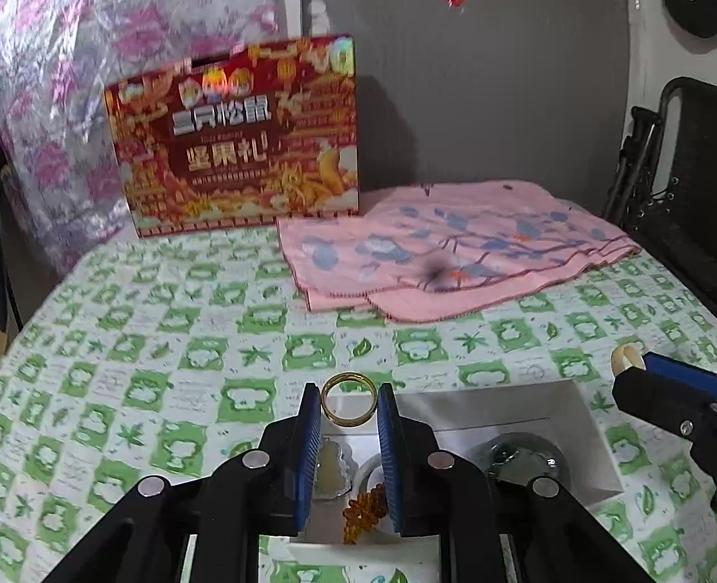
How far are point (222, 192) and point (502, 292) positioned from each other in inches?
16.55

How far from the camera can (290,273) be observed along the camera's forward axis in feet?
1.284

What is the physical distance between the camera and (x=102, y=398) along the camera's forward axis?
0.760 ft

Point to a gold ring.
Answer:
(348, 398)

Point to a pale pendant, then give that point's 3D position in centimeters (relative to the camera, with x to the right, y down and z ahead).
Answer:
(327, 468), at (-1.9, 11.1, 19.8)

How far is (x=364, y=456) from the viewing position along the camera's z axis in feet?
0.683

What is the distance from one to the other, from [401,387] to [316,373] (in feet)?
0.223

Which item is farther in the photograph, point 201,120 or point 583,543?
point 201,120

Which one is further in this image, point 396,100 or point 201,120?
point 396,100

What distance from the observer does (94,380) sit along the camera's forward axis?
0.814ft

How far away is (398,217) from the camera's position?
0.498 meters

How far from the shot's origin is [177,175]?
468 mm

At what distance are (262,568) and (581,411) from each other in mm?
220

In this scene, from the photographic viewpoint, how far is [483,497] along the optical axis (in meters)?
0.062

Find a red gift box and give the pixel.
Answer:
(241,139)

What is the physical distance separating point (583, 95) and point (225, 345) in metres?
0.893

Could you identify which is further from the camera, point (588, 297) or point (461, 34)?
point (461, 34)

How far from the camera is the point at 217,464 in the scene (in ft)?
0.643

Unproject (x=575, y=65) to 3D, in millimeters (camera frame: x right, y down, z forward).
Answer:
(507, -533, 559)

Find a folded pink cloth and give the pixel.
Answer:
[461, 251]

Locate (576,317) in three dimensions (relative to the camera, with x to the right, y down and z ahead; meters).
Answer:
(0.236, 0.025, 0.321)
